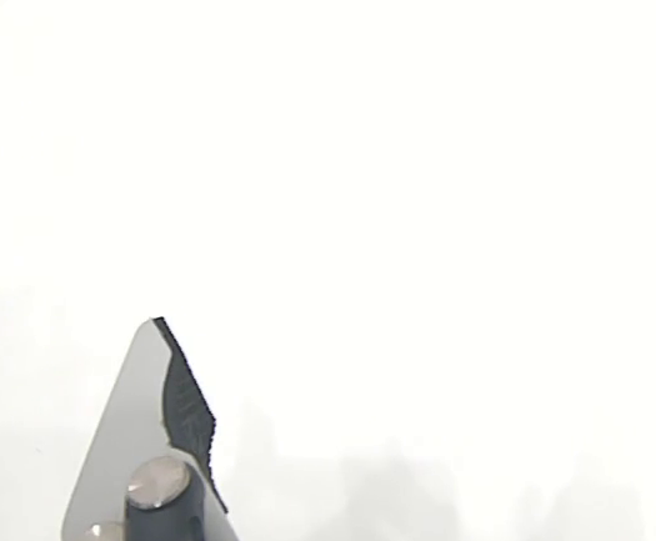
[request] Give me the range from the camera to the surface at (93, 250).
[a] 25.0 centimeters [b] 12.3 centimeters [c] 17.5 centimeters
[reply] a
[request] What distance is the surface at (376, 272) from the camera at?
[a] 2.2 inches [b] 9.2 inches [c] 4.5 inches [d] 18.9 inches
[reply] b
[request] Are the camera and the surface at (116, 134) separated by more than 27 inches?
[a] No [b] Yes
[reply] a
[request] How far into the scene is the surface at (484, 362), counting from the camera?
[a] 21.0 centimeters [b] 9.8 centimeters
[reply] a
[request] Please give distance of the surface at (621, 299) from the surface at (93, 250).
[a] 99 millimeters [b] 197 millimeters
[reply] b
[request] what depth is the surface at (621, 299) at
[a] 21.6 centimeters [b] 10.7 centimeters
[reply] a
